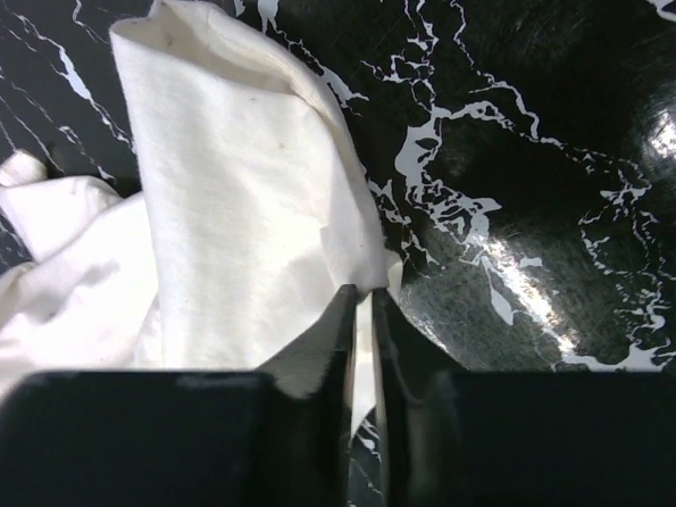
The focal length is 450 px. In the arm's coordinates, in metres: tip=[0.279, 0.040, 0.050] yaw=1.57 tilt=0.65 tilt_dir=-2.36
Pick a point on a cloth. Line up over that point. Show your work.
Cloth: pixel (206, 271)
Where the gripper would land: (369, 290)
Gap right in the image: about -0.076 m
Gap up in the image: about -0.010 m (measured parallel to the ground, though from here the point appears above the landing spot)
Image right, in the arm's axes = (cos(yaw), sin(yaw)) = (cos(1.57), sin(1.57)) = (0.001, 1.000)
Image up, in the arm's axes = (-sin(yaw), cos(yaw)) = (-1.000, 0.001)
Move = gap right * image right + gap up * image up = -0.076 * (0.001, 1.000) + (-0.010) * (-1.000, 0.001) = (0.010, -0.076) m
Goal = tip + move = (0.279, 0.040) + (0.010, -0.076) = (0.289, -0.036) m
Distance to move = sqrt(0.010^2 + (-0.076)^2) = 0.077 m
Lined up before moving (within 0.02 m)? 0.077 >= 0.02, so no
